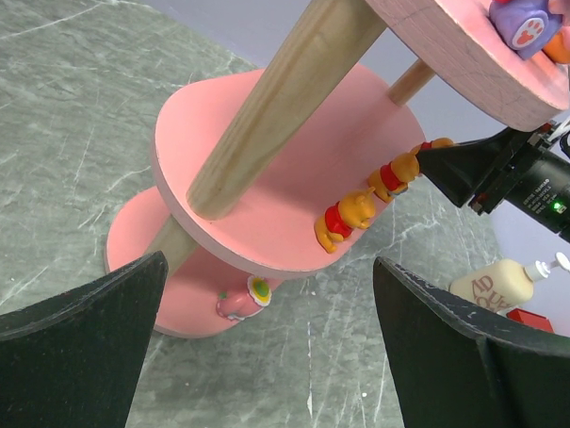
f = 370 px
Depth estimate for point (372,87), please.
Options: 0.482 meters | 0.271 meters | 0.152 meters
0.482 meters
When you look at this photo, can you tell me which of the two, point (144,71) or point (8,381), is positioned farther away from the camera that took it?
Options: point (8,381) | point (144,71)
point (144,71)
Could you tell me how far apart point (469,90) and point (71,44) really are?
Options: 0.540 meters | 1.089 meters | 2.194 meters
0.540 meters
Would you say point (84,164) sits under 0.3 meters away from the camera?
Options: Yes | No
No
Report the depth value at point (485,365).
Options: 0.042 meters | 0.017 meters | 0.027 meters | 0.065 meters
0.065 meters
How far does the camera sit from point (71,44)?
Options: 0.494 meters | 0.311 meters | 0.783 meters
0.494 meters
Tell me how far into the scene point (469,90) sits, measured from the camera.
Options: 0.132 meters | 0.222 meters
0.132 meters
